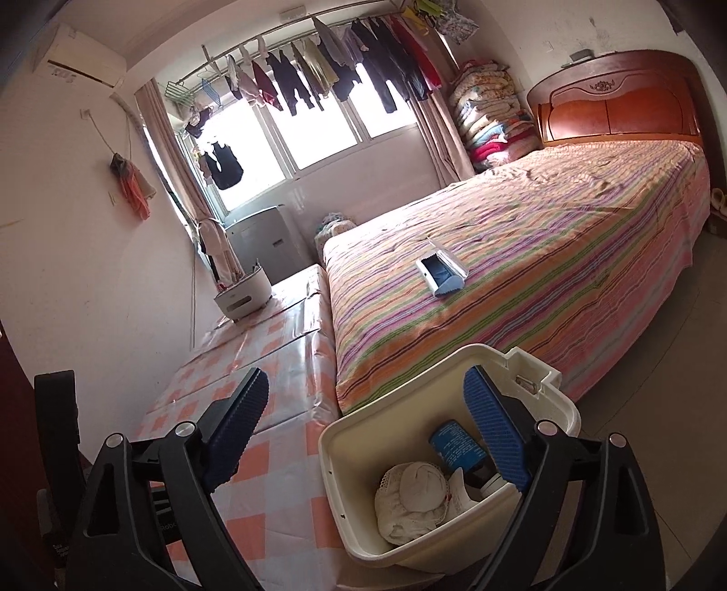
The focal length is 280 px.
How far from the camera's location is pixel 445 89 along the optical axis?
2.269 m

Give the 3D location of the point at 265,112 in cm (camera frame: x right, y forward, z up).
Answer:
(-103.1, 229.5, 192.2)

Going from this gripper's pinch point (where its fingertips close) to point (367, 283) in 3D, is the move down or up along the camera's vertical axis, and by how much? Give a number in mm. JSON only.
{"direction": "up", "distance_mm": 72}

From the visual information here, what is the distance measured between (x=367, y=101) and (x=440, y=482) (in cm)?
315.1

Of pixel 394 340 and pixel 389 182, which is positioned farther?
pixel 389 182

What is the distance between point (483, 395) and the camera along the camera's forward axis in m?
0.094

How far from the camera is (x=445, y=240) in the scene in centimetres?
66.1

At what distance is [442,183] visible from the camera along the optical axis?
2.700m

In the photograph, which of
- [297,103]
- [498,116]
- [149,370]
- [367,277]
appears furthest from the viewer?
[297,103]

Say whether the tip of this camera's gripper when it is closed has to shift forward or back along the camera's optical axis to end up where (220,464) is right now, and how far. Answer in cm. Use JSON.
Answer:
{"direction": "back", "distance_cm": 6.1}

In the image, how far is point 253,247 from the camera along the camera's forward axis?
7.256 ft

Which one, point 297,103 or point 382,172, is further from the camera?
point 382,172

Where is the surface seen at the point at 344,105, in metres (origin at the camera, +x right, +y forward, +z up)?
(-0.217, 2.382, 1.989)

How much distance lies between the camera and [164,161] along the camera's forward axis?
140.1cm

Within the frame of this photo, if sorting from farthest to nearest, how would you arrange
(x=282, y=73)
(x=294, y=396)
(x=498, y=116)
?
(x=498, y=116)
(x=282, y=73)
(x=294, y=396)

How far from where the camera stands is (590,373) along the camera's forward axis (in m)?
0.449

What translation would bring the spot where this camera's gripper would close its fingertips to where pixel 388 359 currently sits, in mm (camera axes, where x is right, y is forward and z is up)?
(32, 256, -49)

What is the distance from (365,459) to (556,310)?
1.262 ft

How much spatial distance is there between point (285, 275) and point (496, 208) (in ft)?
6.201

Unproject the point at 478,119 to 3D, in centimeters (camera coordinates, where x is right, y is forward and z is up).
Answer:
(102.9, 200.4, 162.7)

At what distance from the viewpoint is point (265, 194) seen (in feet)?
8.559

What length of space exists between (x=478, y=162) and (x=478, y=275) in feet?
8.245

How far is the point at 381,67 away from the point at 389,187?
1269 mm

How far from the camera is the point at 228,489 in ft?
0.816

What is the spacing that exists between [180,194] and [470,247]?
1881mm

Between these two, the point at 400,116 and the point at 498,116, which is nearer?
the point at 498,116

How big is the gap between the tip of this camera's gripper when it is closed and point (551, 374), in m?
0.189
